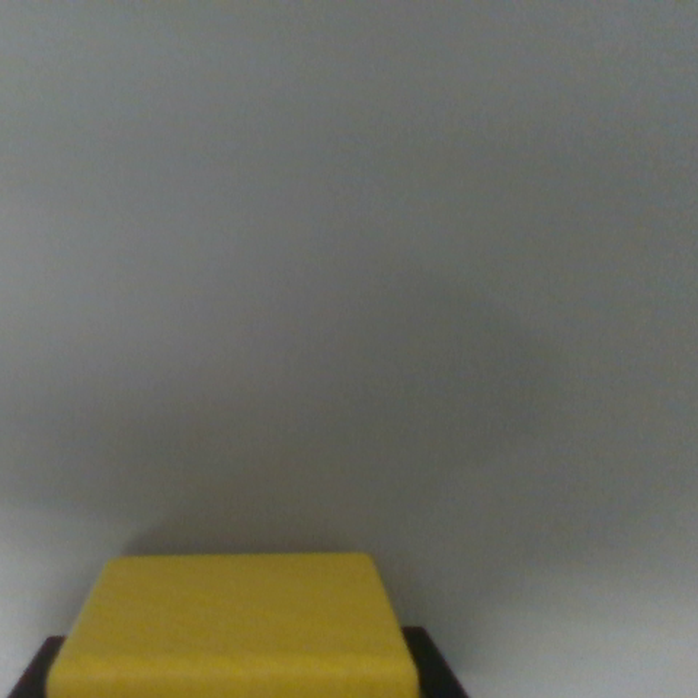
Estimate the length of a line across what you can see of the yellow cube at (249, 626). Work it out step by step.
Actual size ≈ 4.3 cm
Opposite edges: (76, 626), (397, 626)
Apparent size = 397 − 76 = 321 px
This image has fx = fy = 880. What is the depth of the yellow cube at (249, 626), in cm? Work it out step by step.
Distance from the camera = focal length × actual size ÷ apparent size = 880 × 4.3 ÷ 321 = 11.8 cm
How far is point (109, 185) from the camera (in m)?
0.141
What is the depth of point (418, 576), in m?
0.146
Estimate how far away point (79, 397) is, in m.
0.144
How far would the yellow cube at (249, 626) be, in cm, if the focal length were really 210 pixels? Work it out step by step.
Distance from the camera = focal length × actual size ÷ apparent size = 210 × 4.3 ÷ 321 = 2.8 cm
